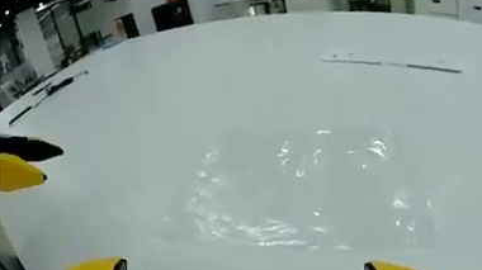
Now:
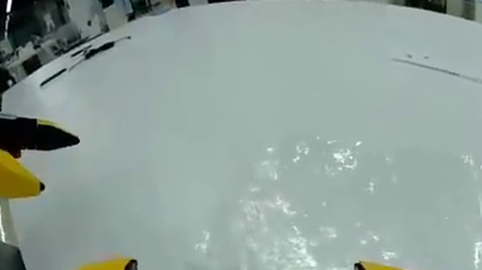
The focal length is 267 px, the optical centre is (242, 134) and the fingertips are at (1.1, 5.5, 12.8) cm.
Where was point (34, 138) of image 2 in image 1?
[28, 151]
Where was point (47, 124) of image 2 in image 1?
[36, 140]
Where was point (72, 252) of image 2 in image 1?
[63, 254]
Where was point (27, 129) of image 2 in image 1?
[21, 144]
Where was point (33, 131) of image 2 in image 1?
[26, 145]
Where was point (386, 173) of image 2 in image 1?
[319, 157]
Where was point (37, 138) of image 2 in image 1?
[30, 151]
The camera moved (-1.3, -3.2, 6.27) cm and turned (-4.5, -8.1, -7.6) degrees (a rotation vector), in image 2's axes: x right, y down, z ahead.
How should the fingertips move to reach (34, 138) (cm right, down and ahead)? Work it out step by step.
In image 1: (28, 151)
Lens distortion: too large to triangulate
Depth ≈ 19.2 cm
Right of the camera ≈ -19.2 cm
Down from the camera ≈ 0.3 cm
From the fingertips = (right, down, depth) − fingertips = (-19.2, 0.3, 19.2) − (1.1, 5.5, 12.8) = (-20.3, -5.2, 6.4) cm
Between the fingers? no
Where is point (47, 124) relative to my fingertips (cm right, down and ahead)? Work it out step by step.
In image 1: (36, 140)
Lens distortion: too large to triangulate
Depth ≈ 20.1 cm
Right of the camera ≈ -18.3 cm
Down from the camera ≈ -1.0 cm
From the fingertips = (right, down, depth) − fingertips = (-18.3, -1.0, 20.1) − (1.1, 5.5, 12.8) = (-19.4, -6.5, 7.3) cm
Between the fingers? no
